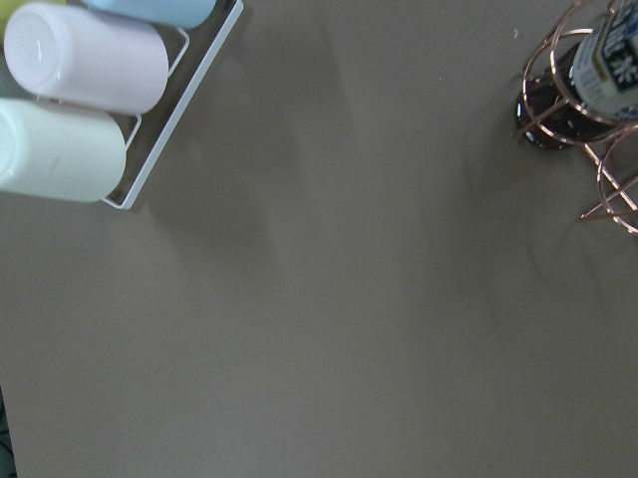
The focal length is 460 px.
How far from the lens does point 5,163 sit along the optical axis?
0.932 feet

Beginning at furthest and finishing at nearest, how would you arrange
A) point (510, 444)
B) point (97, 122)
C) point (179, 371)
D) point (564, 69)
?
point (179, 371), point (510, 444), point (97, 122), point (564, 69)

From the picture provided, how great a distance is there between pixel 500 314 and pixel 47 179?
0.363 m

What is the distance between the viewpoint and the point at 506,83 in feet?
1.328

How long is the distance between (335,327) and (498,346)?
0.141m

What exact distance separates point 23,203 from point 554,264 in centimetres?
50.2

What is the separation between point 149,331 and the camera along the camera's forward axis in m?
0.438

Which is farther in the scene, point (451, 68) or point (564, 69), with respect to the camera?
point (451, 68)

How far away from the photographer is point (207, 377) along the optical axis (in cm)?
43.0

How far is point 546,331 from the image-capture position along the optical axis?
39.4 cm

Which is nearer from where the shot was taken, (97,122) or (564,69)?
(564,69)

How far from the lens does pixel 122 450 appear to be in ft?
1.436

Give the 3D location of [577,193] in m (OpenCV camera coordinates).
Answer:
(0.220, -0.041, 0.394)

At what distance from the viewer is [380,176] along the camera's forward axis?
0.416m

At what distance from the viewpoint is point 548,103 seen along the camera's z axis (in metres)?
0.334

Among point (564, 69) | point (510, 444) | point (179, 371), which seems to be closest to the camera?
point (564, 69)

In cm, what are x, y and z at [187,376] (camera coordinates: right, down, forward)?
(-12.3, 12.6, 43.2)

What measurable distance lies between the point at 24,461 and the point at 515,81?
582 millimetres

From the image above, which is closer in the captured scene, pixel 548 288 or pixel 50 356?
pixel 548 288

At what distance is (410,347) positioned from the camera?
0.407 meters

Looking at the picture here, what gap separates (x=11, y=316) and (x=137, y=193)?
178 mm

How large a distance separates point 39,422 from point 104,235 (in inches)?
7.62

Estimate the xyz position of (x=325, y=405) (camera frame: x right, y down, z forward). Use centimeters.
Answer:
(0.5, 14.7, 41.5)
